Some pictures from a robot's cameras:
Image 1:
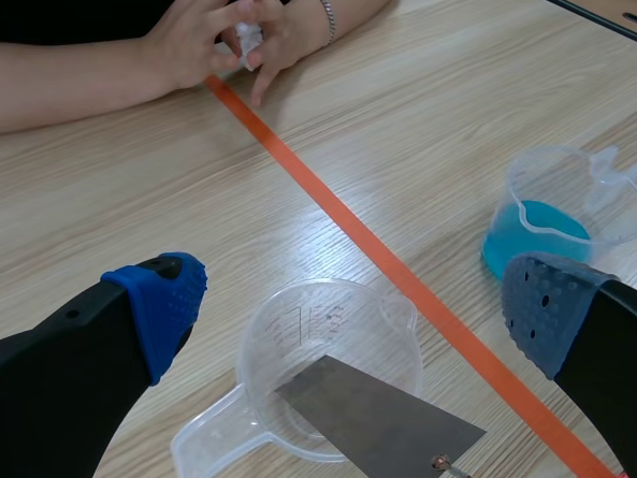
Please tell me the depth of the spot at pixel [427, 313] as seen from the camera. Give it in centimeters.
32.3
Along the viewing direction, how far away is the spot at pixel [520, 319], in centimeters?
10.6
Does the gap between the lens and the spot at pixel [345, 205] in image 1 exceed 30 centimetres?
Yep
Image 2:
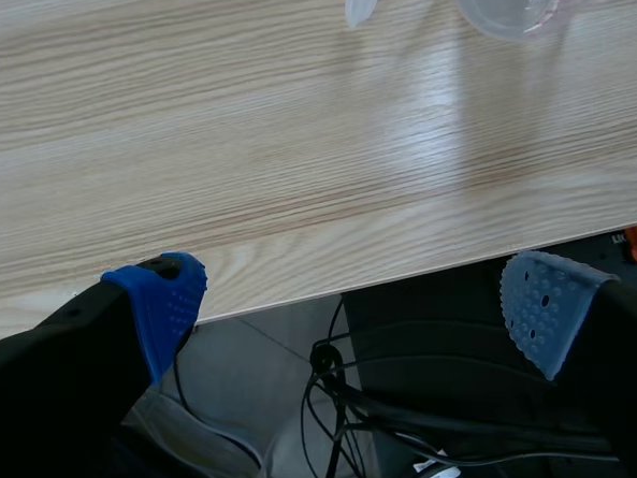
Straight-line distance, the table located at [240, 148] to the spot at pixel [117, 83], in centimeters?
8.7
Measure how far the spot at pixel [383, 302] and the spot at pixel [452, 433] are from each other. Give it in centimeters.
14.0
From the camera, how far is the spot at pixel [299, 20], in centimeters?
25.2
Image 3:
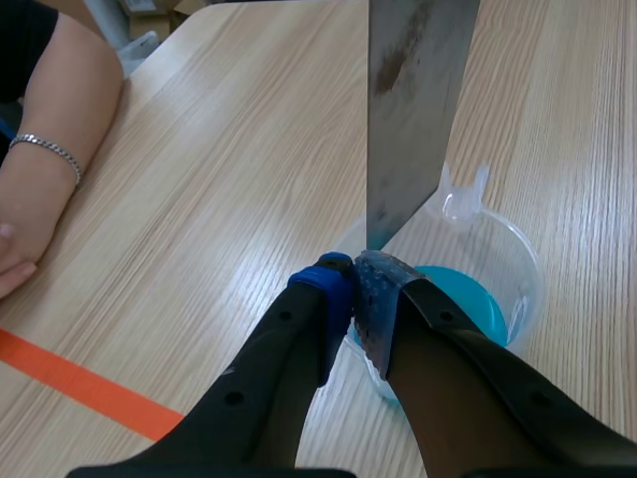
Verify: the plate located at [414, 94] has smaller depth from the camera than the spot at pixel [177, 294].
Yep
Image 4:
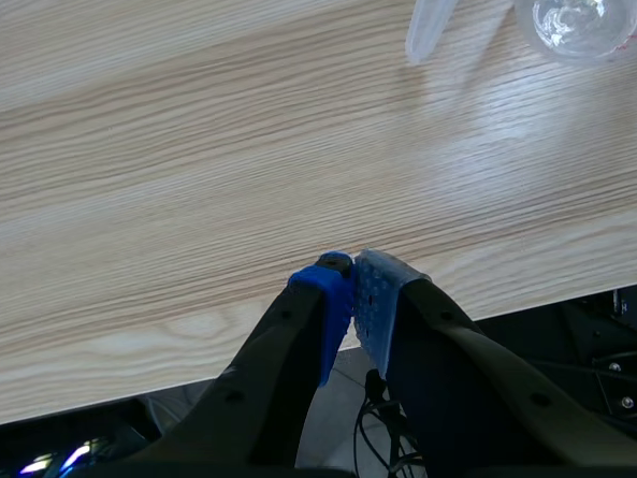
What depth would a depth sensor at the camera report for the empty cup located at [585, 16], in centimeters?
23.1
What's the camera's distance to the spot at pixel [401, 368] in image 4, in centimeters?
9.9
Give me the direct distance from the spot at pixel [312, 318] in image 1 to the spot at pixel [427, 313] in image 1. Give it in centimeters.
11.1
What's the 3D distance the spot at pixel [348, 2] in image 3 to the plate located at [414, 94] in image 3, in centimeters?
50.2
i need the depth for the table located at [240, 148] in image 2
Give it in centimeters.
23.7
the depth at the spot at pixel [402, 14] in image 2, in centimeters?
24.8
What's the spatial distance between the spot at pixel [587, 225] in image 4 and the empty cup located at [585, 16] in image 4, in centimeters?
11.8
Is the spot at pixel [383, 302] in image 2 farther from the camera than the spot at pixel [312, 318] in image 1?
Yep
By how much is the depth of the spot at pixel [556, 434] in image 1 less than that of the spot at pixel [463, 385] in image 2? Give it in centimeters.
14.0
